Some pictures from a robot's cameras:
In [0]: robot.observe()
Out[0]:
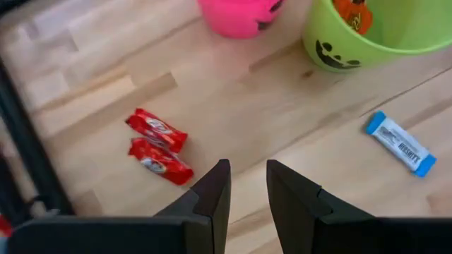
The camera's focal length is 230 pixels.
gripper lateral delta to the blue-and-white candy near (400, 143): Right: 21 cm.
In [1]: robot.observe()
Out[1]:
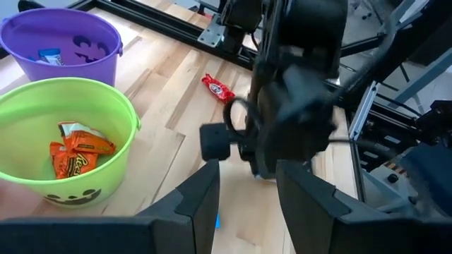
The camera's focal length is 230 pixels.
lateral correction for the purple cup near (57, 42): Left: 31 cm.
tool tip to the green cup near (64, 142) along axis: 19 cm.
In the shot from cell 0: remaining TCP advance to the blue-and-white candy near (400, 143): 17 cm.
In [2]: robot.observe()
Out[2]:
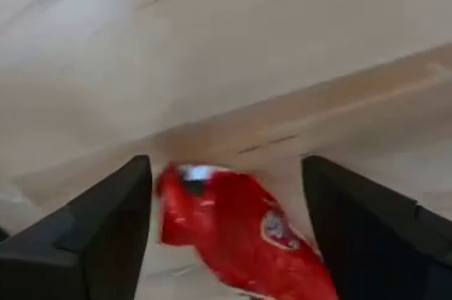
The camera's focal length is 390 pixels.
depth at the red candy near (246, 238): 11 cm.
